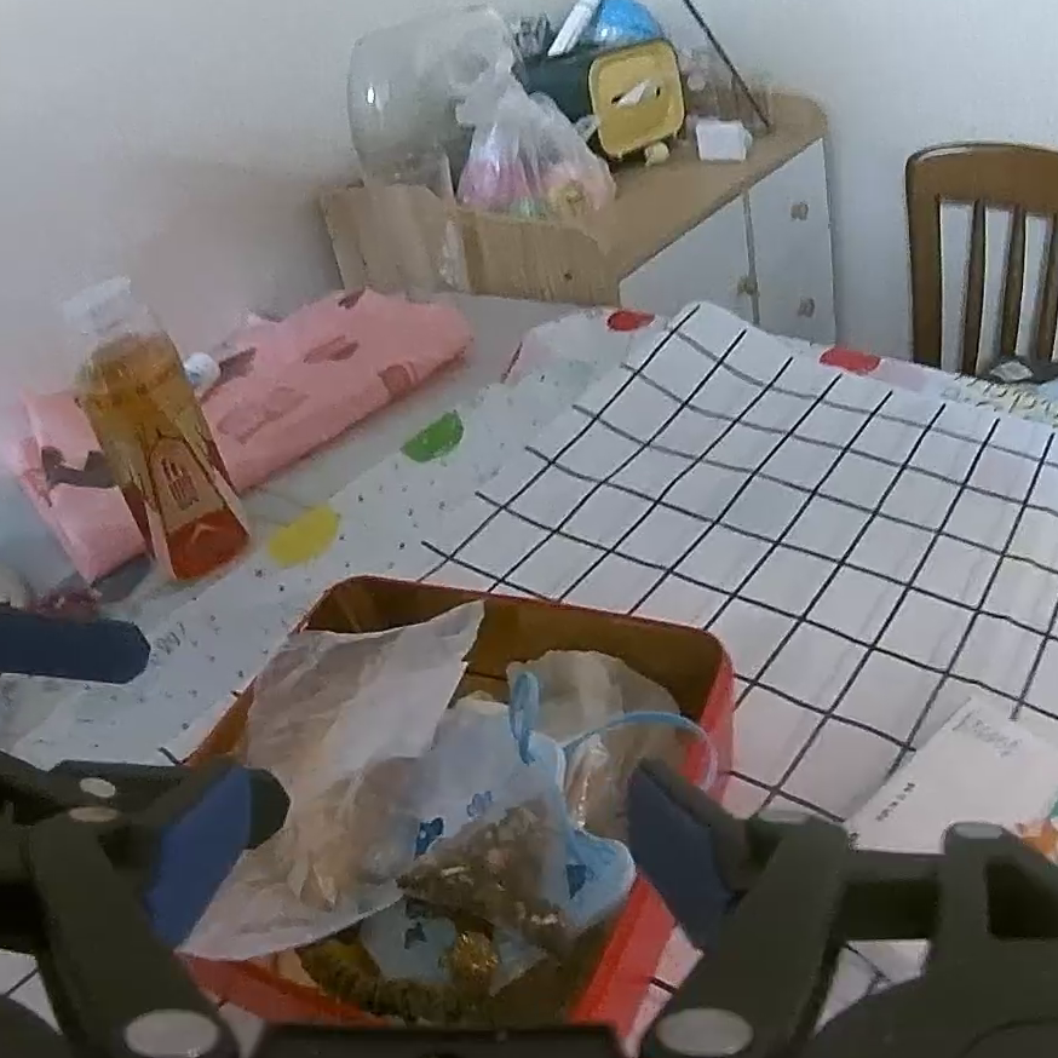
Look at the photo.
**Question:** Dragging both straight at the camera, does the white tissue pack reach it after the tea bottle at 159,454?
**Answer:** no

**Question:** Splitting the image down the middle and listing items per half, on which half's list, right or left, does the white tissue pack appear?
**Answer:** right

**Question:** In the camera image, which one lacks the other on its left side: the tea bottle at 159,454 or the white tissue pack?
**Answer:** the tea bottle

